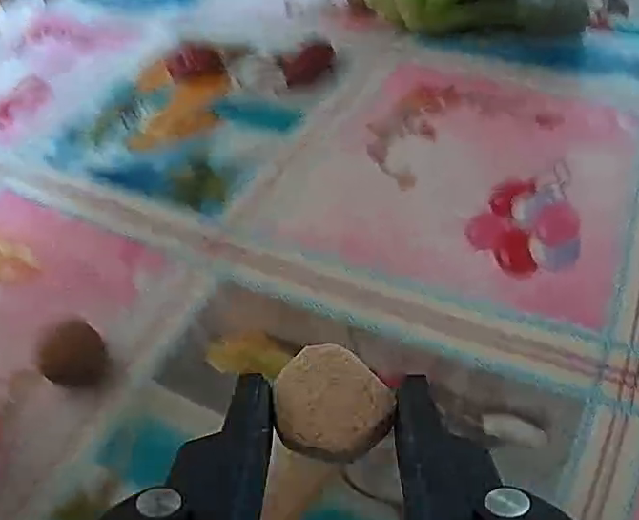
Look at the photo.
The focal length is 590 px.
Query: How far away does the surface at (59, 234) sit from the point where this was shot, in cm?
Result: Approximately 22.9 cm
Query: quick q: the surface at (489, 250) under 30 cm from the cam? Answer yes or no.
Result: Yes
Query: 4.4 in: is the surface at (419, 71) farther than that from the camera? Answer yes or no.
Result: Yes
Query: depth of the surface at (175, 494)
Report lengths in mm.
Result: Approximately 78 mm
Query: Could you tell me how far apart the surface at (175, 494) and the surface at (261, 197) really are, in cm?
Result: Approximately 15.8 cm
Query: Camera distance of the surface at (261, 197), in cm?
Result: Approximately 22.5 cm
